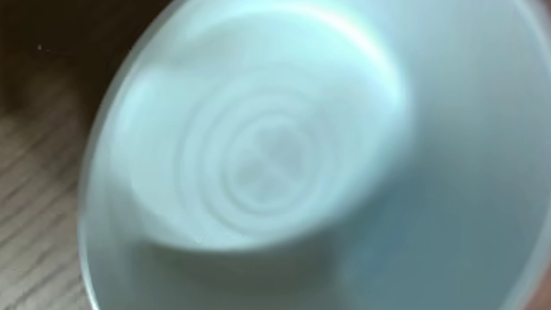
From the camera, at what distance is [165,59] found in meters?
0.143

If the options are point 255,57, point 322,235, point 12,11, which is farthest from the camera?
point 322,235

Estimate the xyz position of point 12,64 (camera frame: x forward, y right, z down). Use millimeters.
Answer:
(130, -65, -23)

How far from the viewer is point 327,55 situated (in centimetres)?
15.7

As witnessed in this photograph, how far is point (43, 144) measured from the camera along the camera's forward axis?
0.138 m

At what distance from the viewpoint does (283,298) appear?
0.544ft

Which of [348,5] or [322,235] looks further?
[322,235]

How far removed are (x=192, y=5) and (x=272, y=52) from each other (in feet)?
0.085

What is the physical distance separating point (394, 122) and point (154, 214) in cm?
7.3

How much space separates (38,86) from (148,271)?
0.187 feet

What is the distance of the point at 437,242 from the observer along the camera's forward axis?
0.531ft

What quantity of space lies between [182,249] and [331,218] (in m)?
0.047

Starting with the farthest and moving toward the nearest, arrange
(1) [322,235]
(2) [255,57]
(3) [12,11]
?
(1) [322,235] → (2) [255,57] → (3) [12,11]

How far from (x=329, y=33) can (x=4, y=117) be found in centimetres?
8.8

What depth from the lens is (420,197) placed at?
0.167 metres

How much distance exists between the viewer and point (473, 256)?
0.513 ft

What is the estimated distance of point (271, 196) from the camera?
166 millimetres

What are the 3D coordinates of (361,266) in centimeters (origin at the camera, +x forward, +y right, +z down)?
(17.0, 2.5, 3.3)

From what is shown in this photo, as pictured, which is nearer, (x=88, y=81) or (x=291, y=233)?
(x=88, y=81)

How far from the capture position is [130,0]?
0.457 ft

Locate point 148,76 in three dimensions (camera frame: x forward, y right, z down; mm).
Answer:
(142, -33, -20)

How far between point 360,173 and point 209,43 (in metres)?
0.060
